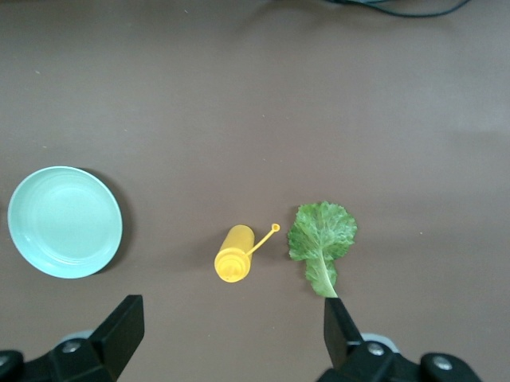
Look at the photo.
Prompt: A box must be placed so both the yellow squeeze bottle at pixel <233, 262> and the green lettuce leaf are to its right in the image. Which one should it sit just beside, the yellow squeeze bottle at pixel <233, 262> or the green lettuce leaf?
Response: the yellow squeeze bottle

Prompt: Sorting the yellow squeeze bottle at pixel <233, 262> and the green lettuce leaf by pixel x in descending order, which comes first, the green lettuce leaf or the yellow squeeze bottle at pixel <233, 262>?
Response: the green lettuce leaf

